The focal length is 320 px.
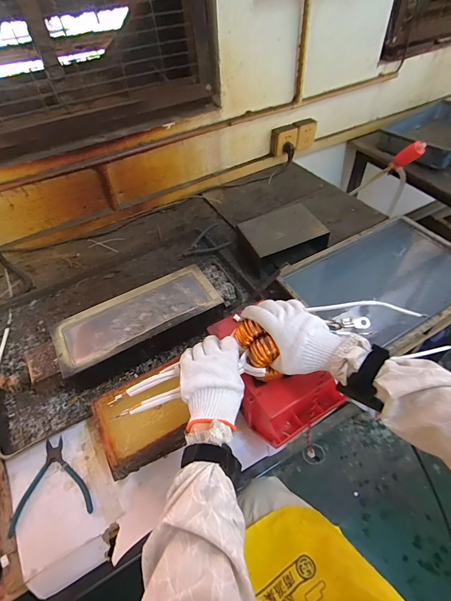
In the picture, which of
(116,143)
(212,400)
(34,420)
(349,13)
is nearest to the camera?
(212,400)

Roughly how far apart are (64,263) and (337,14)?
1.16 m

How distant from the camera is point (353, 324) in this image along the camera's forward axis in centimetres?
54.0

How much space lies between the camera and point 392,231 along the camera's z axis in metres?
0.90

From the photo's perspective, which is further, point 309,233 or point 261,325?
point 309,233

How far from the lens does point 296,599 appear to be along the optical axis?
1.518ft

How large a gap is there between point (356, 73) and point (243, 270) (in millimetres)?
979

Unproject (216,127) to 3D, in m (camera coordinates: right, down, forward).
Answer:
(-0.028, -0.564, 1.047)

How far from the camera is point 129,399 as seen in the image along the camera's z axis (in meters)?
0.59

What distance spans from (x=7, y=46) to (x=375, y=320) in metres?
1.02

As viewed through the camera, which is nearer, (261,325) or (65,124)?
(261,325)

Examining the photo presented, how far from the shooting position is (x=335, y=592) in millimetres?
455

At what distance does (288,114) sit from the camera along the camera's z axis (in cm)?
116.7

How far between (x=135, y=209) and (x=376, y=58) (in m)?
1.09

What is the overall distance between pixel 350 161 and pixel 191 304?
3.919 ft

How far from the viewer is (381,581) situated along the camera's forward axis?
0.50 m

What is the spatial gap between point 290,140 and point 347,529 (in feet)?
4.79

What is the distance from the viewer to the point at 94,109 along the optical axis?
0.86 m

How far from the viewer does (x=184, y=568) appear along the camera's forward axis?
28.5cm

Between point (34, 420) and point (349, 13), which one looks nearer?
point (34, 420)

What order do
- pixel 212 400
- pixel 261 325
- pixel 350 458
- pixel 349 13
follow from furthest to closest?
pixel 350 458 → pixel 349 13 → pixel 261 325 → pixel 212 400

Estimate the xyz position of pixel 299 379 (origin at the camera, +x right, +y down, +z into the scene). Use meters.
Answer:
(0.116, 0.123, 0.502)

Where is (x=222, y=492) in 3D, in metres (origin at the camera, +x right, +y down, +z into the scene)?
(-0.003, 0.202, 0.337)
